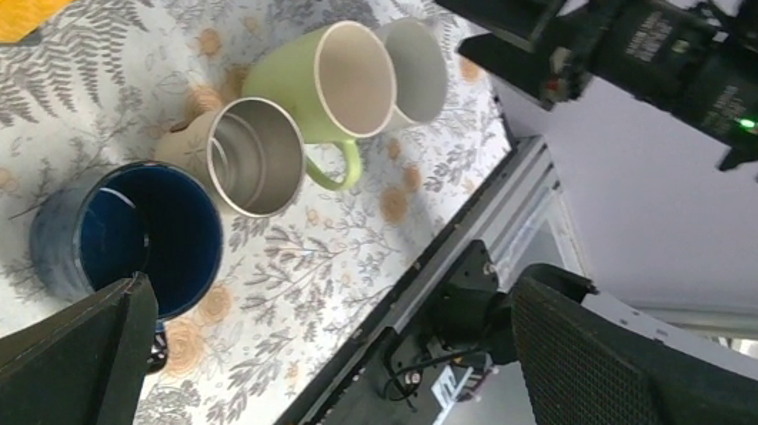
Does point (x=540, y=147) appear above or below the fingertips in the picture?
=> above
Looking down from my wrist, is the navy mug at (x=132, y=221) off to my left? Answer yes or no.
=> yes
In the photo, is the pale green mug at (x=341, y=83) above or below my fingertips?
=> above
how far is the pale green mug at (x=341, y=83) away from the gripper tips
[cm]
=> roughly 33.6 cm
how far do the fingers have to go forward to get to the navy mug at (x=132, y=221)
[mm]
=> roughly 173 mm
